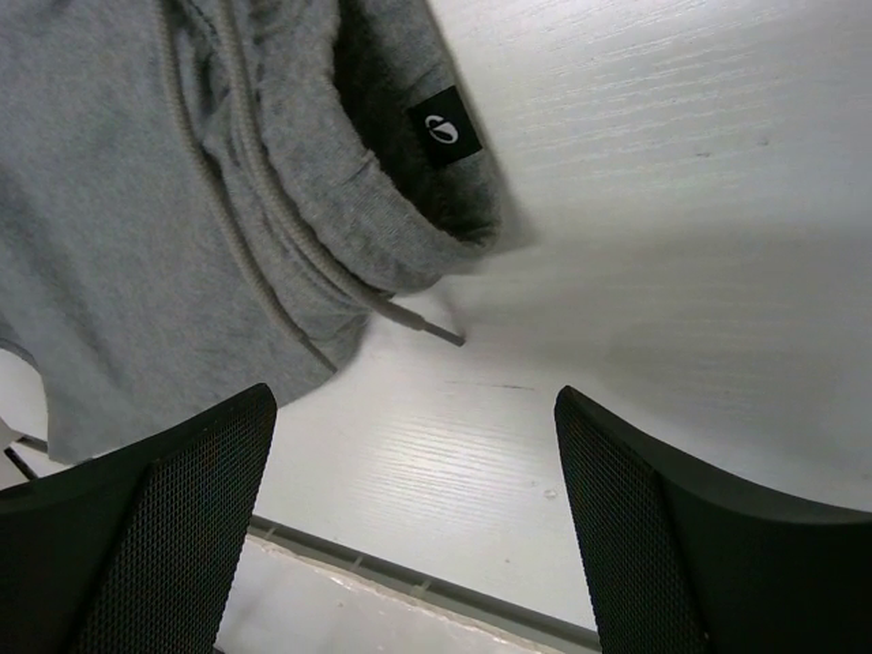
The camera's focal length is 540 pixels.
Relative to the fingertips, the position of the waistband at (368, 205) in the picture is higher.
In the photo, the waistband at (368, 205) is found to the left of the gripper.
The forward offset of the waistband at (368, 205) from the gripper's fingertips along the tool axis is 2.7 centimetres.
